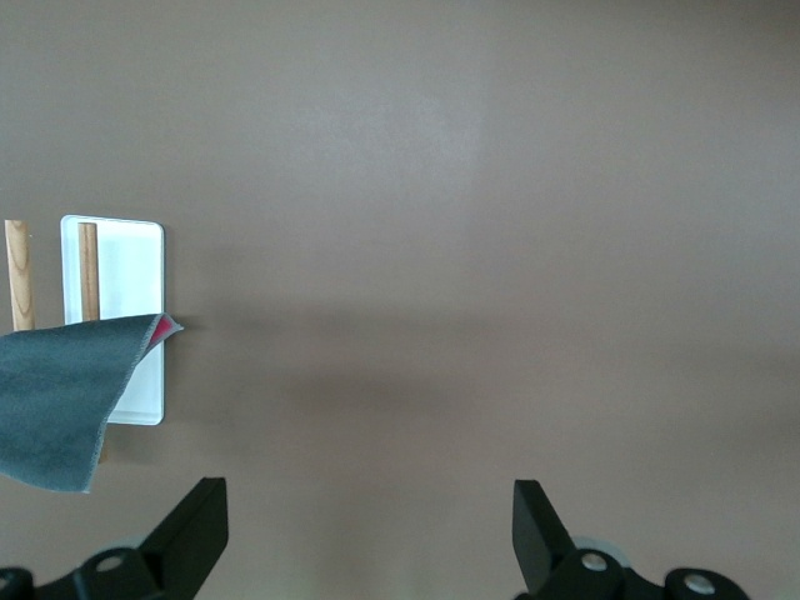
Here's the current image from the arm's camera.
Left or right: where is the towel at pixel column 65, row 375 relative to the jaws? Left.
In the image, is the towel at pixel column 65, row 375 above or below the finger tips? Above.
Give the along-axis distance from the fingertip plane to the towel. Approx. 26.5cm.
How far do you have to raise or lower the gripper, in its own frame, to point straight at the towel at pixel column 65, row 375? Down by 2.4cm.
